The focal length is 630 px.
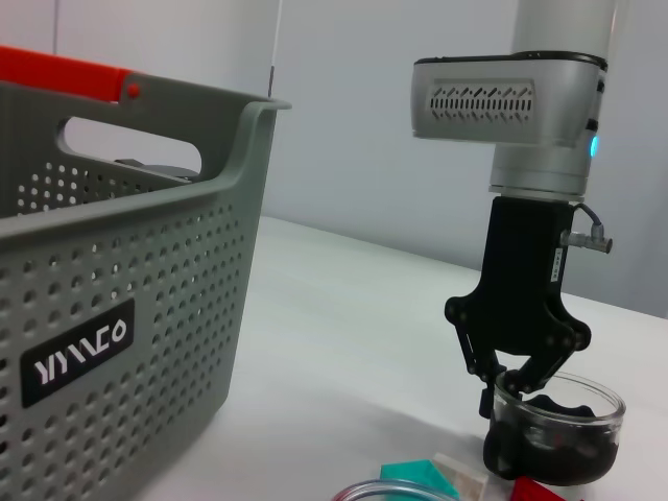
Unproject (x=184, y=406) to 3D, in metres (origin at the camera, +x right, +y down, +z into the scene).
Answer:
(-0.074, 0.078, 0.328)

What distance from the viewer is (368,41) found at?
81.5cm

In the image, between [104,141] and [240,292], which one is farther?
[104,141]

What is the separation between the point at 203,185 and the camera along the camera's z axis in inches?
11.03

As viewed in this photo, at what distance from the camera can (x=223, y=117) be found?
394 mm

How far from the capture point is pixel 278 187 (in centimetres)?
89.5

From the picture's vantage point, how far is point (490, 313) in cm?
37.0

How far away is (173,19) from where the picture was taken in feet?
2.136

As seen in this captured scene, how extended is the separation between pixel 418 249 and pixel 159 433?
0.588m

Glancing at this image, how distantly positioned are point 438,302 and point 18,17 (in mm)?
450

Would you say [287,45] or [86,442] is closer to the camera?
[86,442]

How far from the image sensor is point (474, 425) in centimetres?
43.0

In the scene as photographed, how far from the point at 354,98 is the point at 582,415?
569 millimetres

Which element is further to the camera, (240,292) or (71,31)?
(71,31)

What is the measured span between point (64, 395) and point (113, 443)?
0.151 ft

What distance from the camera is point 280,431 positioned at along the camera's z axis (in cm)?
38.6

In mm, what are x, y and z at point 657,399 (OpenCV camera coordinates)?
(264, 116, 514)
